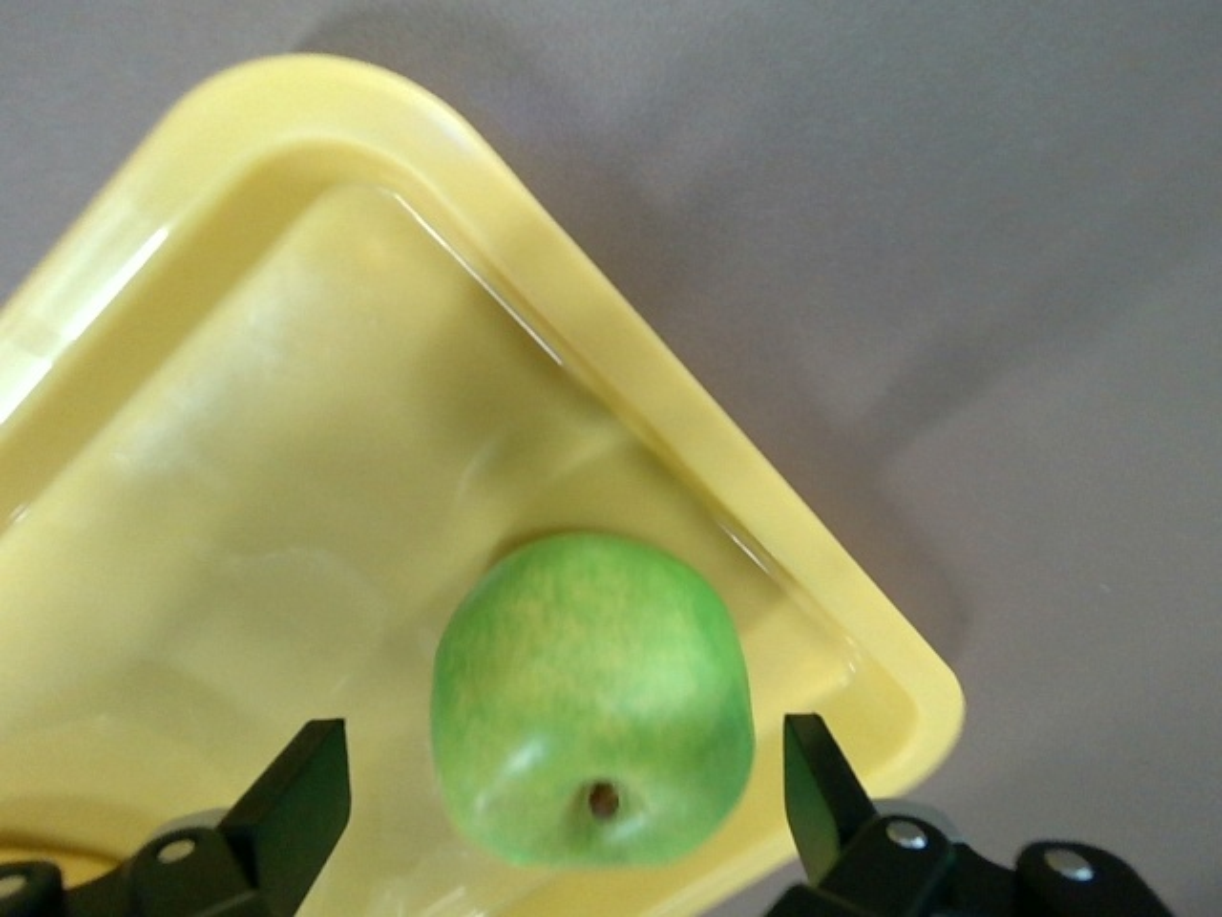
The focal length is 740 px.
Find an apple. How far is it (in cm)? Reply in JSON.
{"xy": [596, 736], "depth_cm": 15.5}
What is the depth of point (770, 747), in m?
0.262
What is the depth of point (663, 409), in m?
0.163
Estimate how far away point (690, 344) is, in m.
0.190
